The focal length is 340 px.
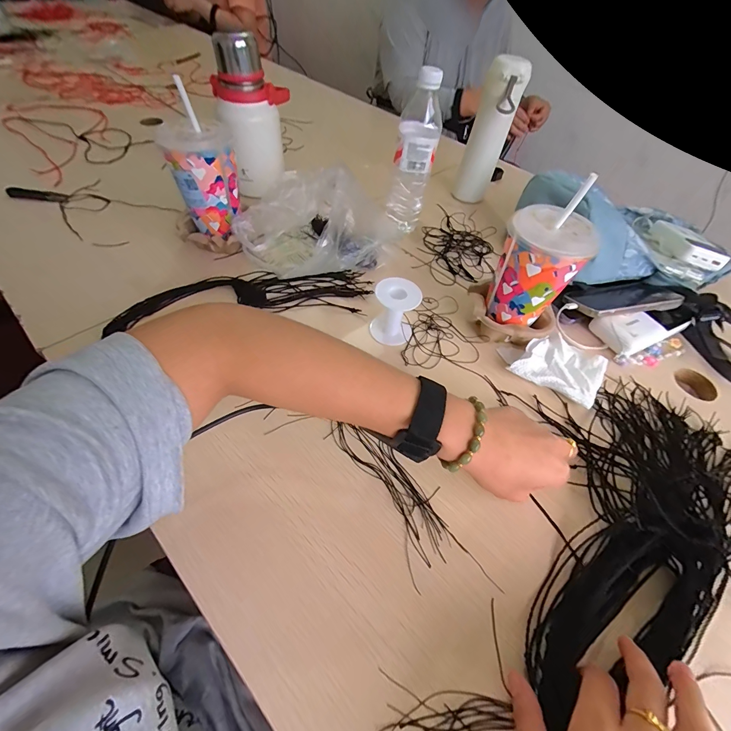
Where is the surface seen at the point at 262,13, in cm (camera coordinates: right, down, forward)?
(-52.3, -179.4, 173.2)

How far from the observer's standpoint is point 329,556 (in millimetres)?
298

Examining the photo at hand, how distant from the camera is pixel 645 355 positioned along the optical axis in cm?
48.5

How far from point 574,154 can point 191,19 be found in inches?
76.95

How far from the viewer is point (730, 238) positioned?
46.15 inches

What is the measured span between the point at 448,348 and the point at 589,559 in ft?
0.876

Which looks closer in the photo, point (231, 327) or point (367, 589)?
point (231, 327)

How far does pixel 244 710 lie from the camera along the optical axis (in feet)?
1.053

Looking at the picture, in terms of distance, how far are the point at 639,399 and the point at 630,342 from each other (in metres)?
0.082

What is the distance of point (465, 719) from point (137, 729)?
0.212 metres

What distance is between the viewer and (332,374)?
25.1cm

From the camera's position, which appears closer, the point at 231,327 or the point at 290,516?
the point at 231,327

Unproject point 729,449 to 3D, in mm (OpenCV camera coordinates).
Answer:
(428, 99, 400)

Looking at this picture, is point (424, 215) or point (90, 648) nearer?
point (90, 648)

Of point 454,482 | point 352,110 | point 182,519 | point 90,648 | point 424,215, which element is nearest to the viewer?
point 90,648

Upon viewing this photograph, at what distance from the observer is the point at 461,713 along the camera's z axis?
0.807ft

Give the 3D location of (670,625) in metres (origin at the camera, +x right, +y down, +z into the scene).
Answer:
(0.248, 0.212, 0.277)

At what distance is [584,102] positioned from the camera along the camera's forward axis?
1.289 metres

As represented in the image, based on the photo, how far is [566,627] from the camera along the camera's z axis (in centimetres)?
27.8

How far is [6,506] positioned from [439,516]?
0.301m

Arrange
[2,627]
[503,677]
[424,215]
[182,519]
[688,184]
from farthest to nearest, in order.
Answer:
[688,184] > [424,215] > [182,519] > [503,677] > [2,627]

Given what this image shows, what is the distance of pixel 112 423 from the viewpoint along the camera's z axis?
0.176m

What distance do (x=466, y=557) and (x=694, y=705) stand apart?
152mm
